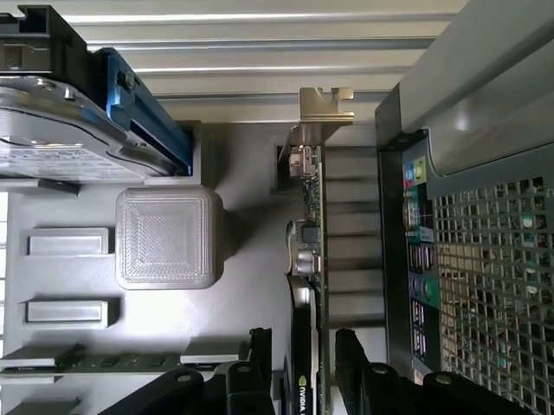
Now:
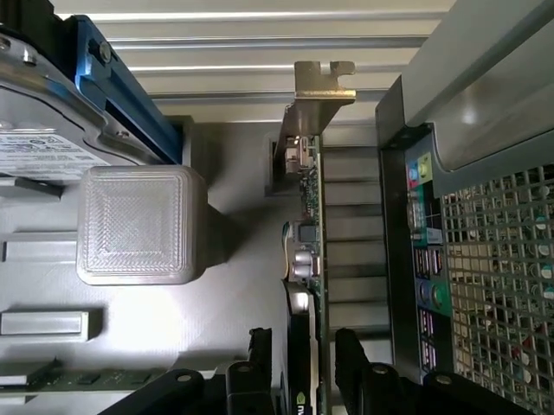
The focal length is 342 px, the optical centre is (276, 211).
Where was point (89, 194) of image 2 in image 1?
[125, 213]
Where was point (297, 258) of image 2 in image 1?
[300, 256]
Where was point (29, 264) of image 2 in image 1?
[51, 257]
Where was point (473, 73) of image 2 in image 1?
[462, 91]
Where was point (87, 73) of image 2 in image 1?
[117, 102]
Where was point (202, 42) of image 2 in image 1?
[209, 44]
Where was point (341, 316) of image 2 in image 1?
[340, 305]
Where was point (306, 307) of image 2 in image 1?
[308, 301]
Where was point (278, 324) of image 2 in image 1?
[282, 313]
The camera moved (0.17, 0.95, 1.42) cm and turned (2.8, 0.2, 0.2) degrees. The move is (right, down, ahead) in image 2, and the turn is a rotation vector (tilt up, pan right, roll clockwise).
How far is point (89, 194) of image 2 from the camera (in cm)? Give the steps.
Match in image 1: (125, 213)
Lens distortion: small
Without the rotation = (125, 213) rotated by (-2.8, -0.2, -0.2) degrees = (123, 230)
Shift in y = 230 - 194 = 36 px
Pixels from centre = 230 - 211 = 19 px
Depth = (focal length · move down - pixels from centre · move ahead) / shift = (342 · 0.95 - 19 · 1.42) / 36 = (324.9 - 26.98) / 36 = 297.92 / 36 = 8.3 cm
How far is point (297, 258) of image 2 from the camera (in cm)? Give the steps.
Match in image 1: (300, 256)
Lens distortion: small
Without the rotation = (300, 256) rotated by (-2.8, -0.2, -0.2) degrees = (299, 273)
Shift in y = 273 - 258 = 15 px
Pixels from centre = 273 - 211 = 62 px
Depth = (focal length · move down - pixels from centre · move ahead) / shift = (342 · 0.95 - 62 · 1.42) / 15 = (324.9 - 88.04) / 15 = 236.86 / 15 = 15.8 cm
